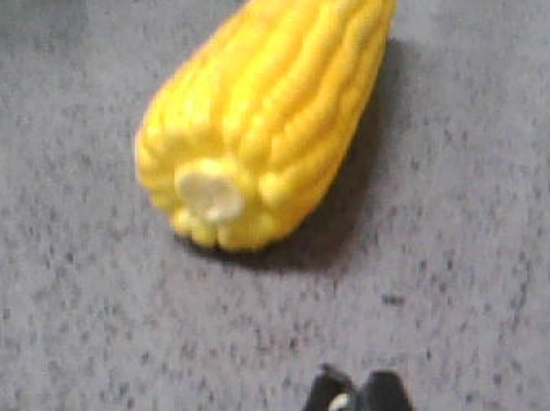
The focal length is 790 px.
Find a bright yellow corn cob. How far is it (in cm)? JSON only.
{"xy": [244, 135], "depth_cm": 19.3}
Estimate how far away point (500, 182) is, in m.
0.258
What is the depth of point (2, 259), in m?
0.208
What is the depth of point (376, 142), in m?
0.273
